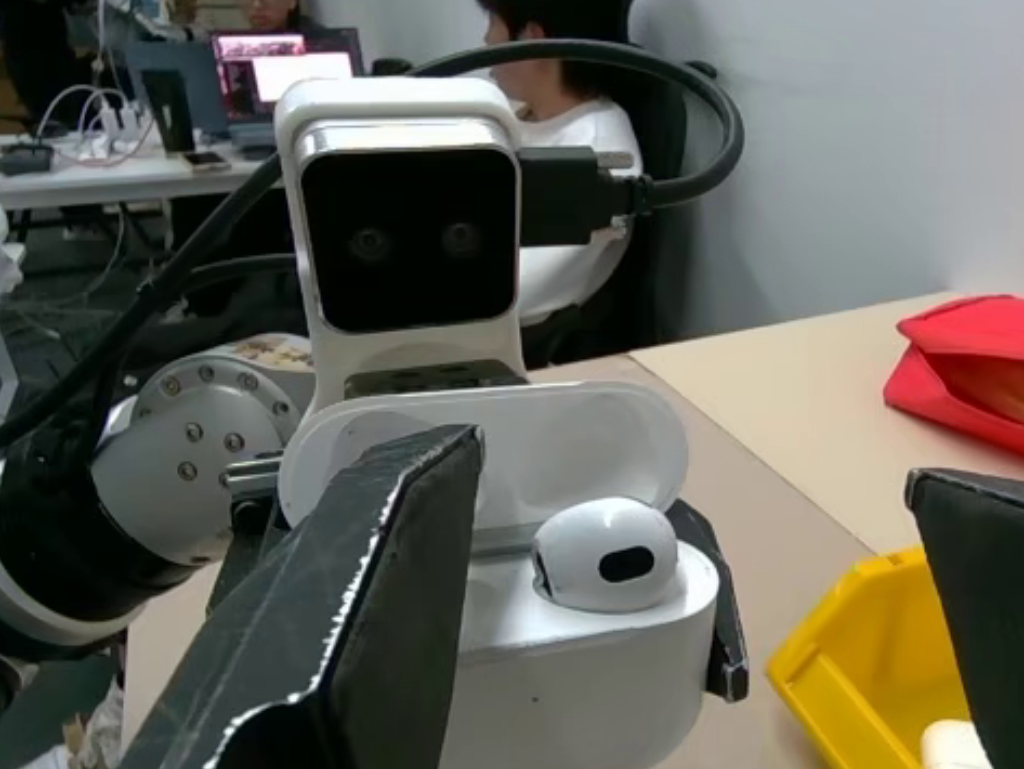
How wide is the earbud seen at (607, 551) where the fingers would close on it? 2.0 centimeters
